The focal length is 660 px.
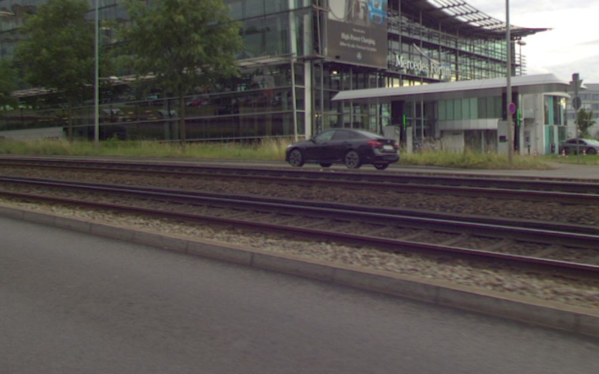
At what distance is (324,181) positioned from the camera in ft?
44.5

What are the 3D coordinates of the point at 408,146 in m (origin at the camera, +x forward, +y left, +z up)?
(21.48, -3.62, 1.28)

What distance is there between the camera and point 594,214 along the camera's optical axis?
874 cm

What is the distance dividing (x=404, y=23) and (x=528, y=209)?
53402mm

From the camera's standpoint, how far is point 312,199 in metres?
12.3

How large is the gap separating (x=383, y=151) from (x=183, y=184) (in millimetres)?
7639

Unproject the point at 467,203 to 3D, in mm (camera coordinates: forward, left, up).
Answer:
(10354, -2693, -278)

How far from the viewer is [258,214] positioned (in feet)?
38.0

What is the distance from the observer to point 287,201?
12.5 metres

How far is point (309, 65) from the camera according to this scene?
52.1m

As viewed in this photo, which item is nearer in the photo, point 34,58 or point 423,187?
point 423,187

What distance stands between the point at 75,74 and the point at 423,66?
3221 cm

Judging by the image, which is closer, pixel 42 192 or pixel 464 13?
pixel 42 192

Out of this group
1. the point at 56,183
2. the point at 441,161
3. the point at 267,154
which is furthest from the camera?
the point at 267,154

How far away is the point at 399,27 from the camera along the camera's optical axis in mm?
59779

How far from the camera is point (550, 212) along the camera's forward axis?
921 centimetres

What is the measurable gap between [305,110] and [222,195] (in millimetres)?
38420

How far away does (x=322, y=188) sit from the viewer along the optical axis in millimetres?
13294

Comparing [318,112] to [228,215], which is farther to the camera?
[318,112]

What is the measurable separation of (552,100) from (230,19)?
39248mm

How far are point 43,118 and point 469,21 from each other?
47399 mm

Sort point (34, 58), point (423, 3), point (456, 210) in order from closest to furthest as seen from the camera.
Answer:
point (456, 210)
point (34, 58)
point (423, 3)

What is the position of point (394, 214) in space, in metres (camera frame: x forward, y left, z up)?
(9.94, -1.45, -0.41)
